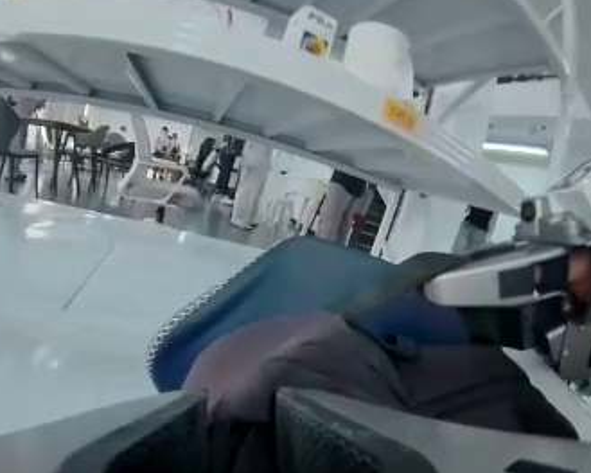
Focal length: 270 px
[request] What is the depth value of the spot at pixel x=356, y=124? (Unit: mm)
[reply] Roughly 402 mm.
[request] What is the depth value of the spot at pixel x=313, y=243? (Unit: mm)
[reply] Roughly 340 mm.
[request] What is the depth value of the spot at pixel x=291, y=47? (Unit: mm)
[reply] Roughly 289 mm.
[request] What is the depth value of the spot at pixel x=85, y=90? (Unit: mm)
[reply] Roughly 559 mm.
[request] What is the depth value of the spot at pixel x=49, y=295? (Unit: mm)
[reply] Roughly 304 mm.
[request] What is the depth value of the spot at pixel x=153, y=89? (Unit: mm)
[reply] Roughly 524 mm.
